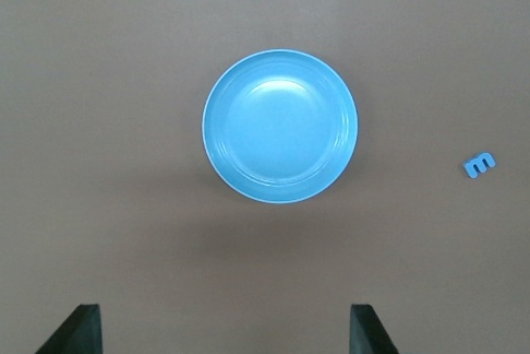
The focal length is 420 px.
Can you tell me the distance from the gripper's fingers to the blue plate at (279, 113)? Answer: ~407 mm
